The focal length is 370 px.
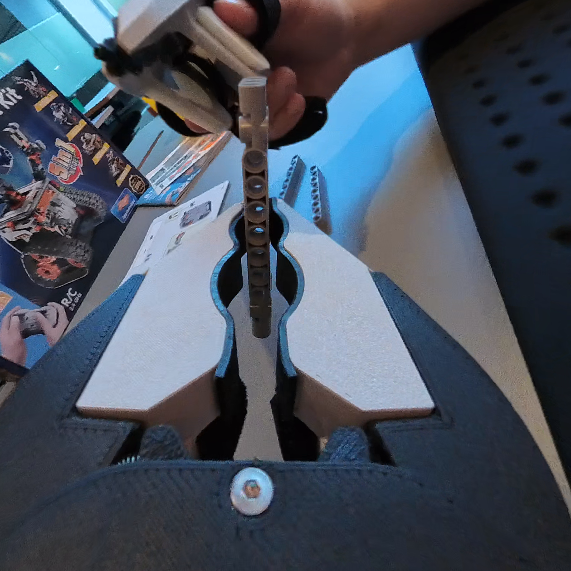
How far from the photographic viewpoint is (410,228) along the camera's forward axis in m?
0.213

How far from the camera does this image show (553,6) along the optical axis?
8.59 inches

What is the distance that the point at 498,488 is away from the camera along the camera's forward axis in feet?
0.199

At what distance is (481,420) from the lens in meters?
0.068

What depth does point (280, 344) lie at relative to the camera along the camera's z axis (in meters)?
0.079

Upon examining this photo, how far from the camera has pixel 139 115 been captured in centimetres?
288.4

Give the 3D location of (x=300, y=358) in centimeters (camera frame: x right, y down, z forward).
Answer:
(0.2, 1.4, 7.6)

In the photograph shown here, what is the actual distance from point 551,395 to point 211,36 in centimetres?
18.0

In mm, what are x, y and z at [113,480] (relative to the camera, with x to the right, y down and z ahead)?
(-25, 27, 54)

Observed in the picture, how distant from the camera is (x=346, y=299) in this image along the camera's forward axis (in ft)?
0.295

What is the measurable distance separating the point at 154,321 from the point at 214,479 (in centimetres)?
3.8

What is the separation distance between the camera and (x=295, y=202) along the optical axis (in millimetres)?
294

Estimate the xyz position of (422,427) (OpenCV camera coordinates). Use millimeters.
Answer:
(23, 23, 67)

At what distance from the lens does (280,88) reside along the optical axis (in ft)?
0.652
